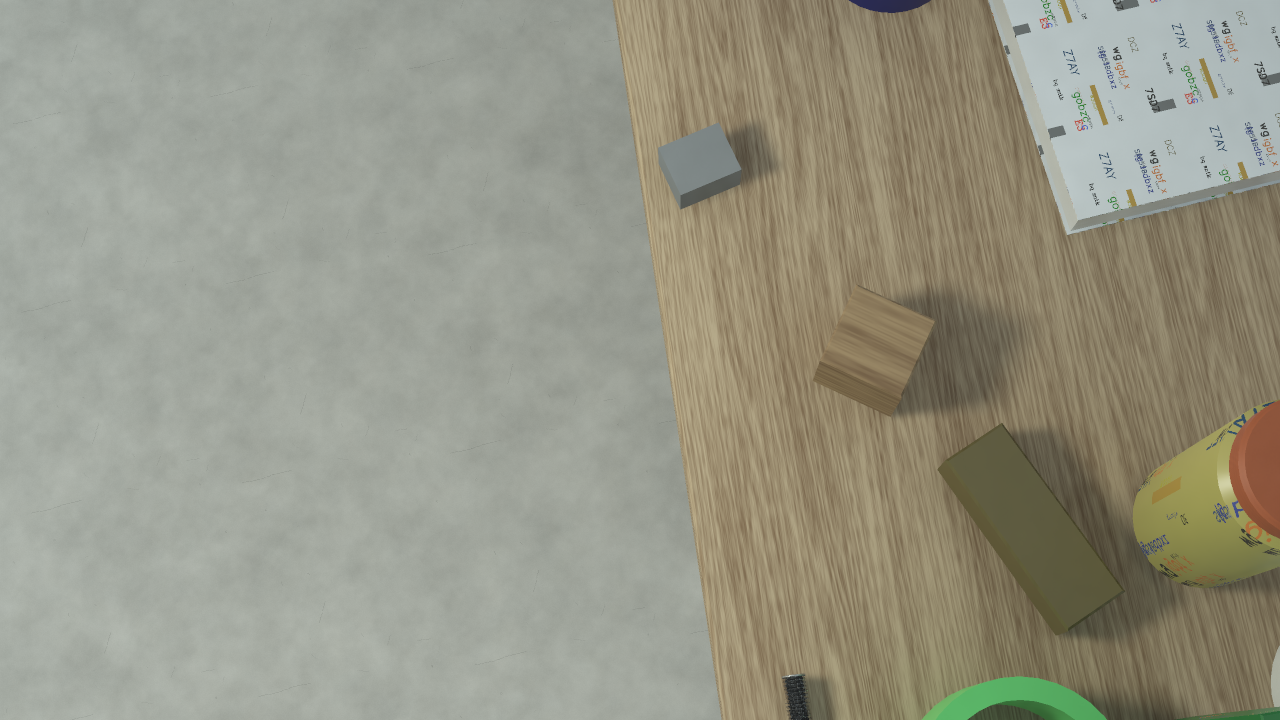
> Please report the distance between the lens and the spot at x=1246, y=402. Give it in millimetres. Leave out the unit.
802
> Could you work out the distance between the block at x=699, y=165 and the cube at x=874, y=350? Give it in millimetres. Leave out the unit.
135
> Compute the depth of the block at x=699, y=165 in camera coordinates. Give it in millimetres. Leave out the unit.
816
